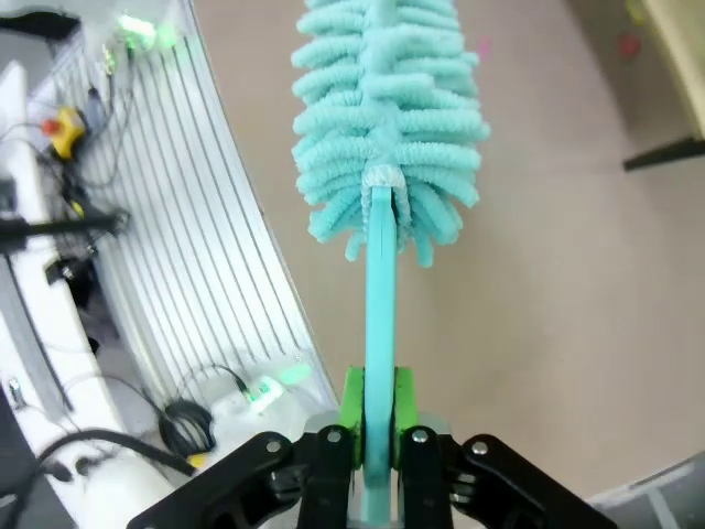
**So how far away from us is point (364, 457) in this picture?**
Roughly 11.7 cm.

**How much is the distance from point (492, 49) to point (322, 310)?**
Roughly 33.9 cm.

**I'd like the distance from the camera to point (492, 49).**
Roughly 33.4 cm.

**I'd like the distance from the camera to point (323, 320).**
Roughly 46.3 cm.

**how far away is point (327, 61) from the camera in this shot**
Roughly 13.1 cm.

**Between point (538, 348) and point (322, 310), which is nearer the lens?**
Point (538, 348).

